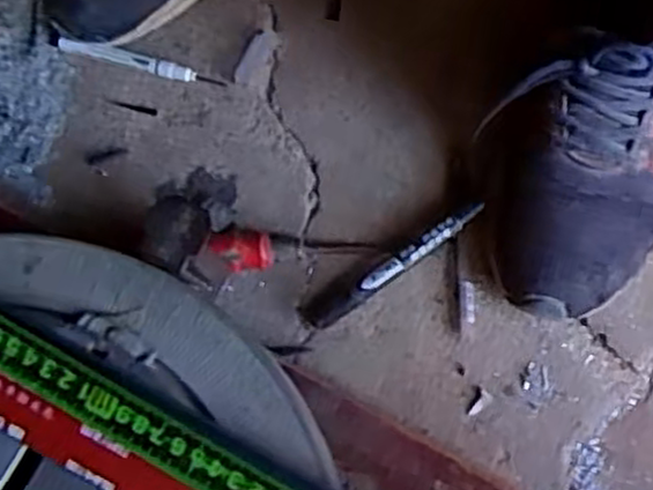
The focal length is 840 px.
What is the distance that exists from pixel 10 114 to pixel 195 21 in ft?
0.468

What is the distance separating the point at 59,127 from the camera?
1.950ft

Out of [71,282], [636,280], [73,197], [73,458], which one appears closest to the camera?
[73,458]

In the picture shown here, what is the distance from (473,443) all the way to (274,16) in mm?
328

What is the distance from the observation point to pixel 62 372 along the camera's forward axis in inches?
15.29

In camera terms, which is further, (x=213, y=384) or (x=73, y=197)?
(x=73, y=197)

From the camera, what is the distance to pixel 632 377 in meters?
0.498

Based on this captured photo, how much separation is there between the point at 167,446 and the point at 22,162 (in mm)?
288

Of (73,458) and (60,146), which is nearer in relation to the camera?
(73,458)

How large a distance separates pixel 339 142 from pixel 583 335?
0.674 feet

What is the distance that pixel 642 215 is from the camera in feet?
1.595

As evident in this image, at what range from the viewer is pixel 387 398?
50.5cm

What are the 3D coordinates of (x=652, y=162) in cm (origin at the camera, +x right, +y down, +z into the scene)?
(19.5, -4.9, 48.9)

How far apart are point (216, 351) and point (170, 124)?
8.18 inches

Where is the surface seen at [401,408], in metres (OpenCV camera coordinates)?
(0.046, 0.099, 0.502)

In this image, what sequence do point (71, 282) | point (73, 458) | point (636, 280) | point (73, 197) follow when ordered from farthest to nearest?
point (73, 197) > point (636, 280) > point (71, 282) > point (73, 458)

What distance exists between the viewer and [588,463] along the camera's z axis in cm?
48.4

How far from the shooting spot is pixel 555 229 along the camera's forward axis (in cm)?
48.1

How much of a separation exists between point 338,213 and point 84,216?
0.538 feet

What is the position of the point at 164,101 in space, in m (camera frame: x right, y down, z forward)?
(-0.110, -0.098, 0.588)

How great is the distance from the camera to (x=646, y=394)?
0.495 metres

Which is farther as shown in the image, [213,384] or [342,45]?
[342,45]

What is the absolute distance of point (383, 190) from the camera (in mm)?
558
